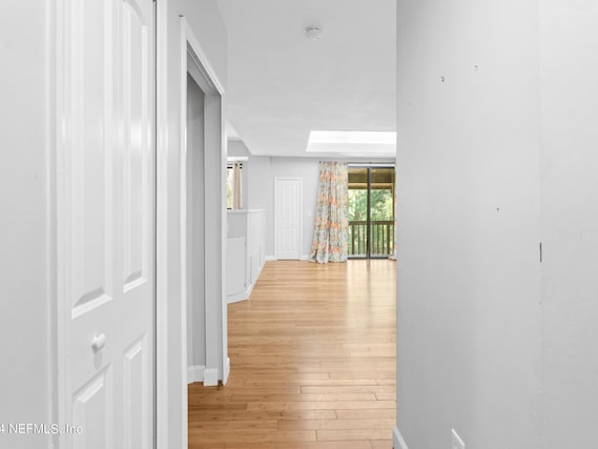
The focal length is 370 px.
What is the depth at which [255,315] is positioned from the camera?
13.6ft

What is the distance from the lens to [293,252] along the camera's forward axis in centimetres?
872

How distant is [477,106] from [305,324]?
3.12m

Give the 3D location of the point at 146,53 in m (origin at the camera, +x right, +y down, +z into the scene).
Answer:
(-0.52, -0.58, 1.26)

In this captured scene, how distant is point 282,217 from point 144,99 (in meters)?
7.44

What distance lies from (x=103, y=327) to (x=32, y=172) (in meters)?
0.45

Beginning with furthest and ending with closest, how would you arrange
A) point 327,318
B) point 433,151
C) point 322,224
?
point 322,224, point 327,318, point 433,151

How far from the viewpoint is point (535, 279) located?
2.72 feet

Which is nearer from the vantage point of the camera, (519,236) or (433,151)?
(519,236)

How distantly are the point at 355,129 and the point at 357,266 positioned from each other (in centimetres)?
293

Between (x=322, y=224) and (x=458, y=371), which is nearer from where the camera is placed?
(x=458, y=371)

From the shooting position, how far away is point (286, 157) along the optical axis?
28.5ft

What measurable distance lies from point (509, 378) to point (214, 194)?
2.01 m

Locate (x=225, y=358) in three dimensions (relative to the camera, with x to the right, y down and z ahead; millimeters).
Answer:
(-508, 922, 2572)

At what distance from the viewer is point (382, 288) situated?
5.54m

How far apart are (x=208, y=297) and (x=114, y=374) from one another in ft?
4.90

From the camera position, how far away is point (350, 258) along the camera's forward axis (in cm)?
875

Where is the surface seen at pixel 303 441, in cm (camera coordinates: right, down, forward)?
(2, 110, 189)

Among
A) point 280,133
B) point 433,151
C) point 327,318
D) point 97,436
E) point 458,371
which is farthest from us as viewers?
point 280,133

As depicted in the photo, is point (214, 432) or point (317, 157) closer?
point (214, 432)

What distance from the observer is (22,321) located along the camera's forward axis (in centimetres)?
70

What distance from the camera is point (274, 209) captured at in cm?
865

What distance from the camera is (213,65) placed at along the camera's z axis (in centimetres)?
230
